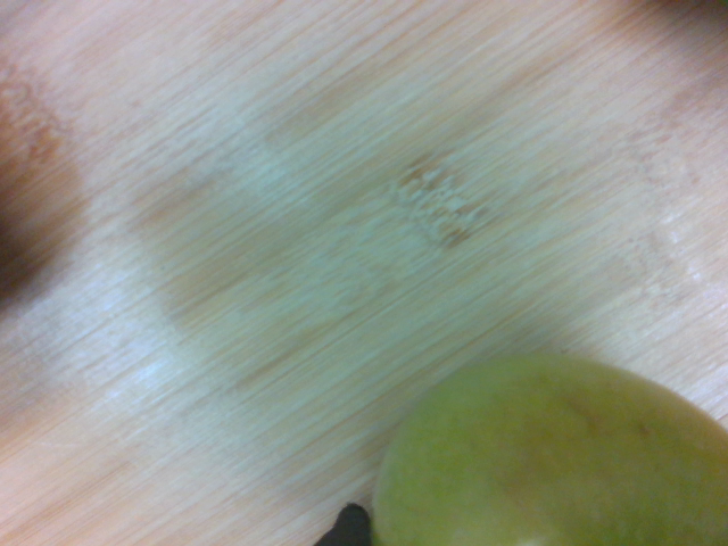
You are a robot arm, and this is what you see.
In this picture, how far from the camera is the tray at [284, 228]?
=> Roughly 5.7 in
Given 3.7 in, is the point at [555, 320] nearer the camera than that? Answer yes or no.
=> No
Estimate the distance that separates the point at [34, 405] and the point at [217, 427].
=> Roughly 1.5 in
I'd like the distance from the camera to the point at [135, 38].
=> Roughly 5.3 in
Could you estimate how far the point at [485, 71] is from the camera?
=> Roughly 5.5 in
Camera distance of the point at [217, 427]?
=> Roughly 6.0 in
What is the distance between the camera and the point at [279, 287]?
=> Roughly 5.8 in
